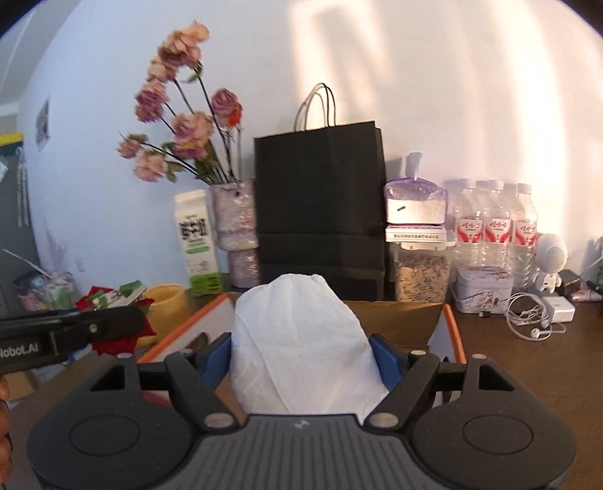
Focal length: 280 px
<question>What's the distance to point (441,281) from the camera position? In mm, please. Number only.</question>
<answer>451</answer>
<question>What distance is point (179,181) from the camera at? In mm, please. Number only.</question>
<answer>754</answer>
<question>Compare the depth of point (161,378) and point (345,345); which is closer to the camera?</question>
<answer>point (161,378)</answer>
<question>I'd like to know which is nearer the camera: point (163,318) or point (325,262).</question>
<answer>point (163,318)</answer>
<question>Estimate the distance between the camera and point (438,366). In mm, please. Number only.</question>
<answer>83</answer>
<question>Distance of point (179,181) relative to point (345,345)? In mm, please. Number only.</question>
<answer>802</answer>
<question>distance point (438,366) and point (163,318)
In mm, please. Number only.</question>
<answer>429</answer>
